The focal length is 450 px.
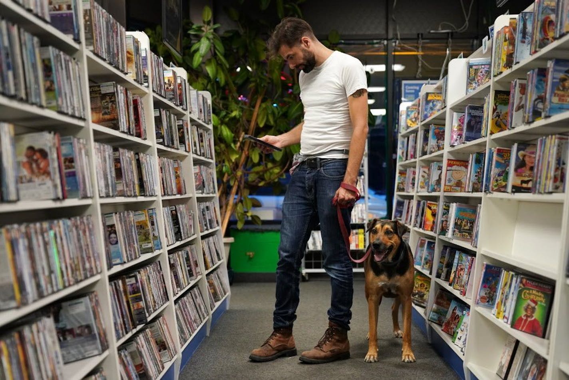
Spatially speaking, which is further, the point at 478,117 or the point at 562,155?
the point at 478,117

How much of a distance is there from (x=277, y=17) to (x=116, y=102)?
379 cm

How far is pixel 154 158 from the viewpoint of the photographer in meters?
2.30

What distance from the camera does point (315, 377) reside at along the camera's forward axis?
2312 millimetres

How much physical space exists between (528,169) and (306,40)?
4.13 feet

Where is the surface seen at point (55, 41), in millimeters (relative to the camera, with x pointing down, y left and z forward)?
(-471, 727, 1444)

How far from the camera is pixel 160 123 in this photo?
2.45m

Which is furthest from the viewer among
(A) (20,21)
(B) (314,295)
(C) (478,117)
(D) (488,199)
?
(B) (314,295)

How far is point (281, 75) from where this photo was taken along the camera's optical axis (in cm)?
490

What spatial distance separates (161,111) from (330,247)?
1174 mm

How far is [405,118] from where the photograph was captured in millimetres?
4375

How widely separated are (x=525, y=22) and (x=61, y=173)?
180cm

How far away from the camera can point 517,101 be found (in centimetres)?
184

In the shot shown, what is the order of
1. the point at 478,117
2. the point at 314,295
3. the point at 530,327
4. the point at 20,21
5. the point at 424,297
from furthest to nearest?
the point at 314,295
the point at 424,297
the point at 478,117
the point at 530,327
the point at 20,21

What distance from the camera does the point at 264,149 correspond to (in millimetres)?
2844

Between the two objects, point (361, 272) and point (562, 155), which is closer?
point (562, 155)

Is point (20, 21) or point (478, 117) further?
point (478, 117)

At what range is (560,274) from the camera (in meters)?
1.42

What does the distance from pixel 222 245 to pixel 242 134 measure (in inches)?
60.2

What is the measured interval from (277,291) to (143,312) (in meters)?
0.83

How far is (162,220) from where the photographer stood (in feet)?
7.61

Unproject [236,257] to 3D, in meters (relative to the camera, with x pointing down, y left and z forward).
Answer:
(0.75, 0.53, 5.04)

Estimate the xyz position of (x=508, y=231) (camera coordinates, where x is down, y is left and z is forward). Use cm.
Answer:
(19, -104, 211)
